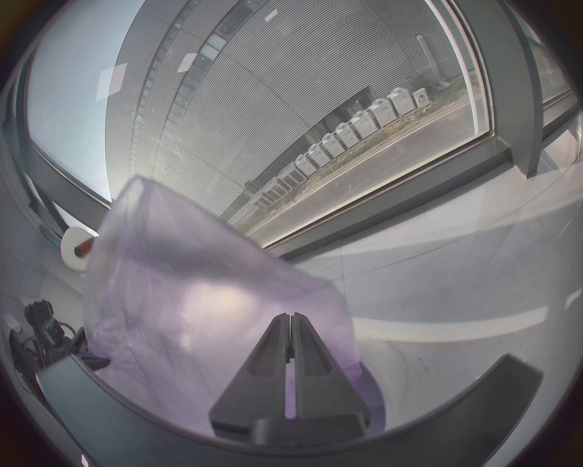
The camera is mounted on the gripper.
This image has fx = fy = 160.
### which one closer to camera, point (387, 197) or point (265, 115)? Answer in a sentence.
Point (265, 115) is nearer the lens.

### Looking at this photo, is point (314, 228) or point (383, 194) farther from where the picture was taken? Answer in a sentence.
Point (314, 228) is the farther one.

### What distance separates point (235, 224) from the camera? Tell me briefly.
Looks like 647 millimeters.

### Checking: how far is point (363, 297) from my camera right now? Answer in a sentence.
It's 398 millimeters away.

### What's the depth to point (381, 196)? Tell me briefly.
Close to 431 millimeters.

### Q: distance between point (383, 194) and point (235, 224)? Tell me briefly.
About 564 millimeters, straight-line.

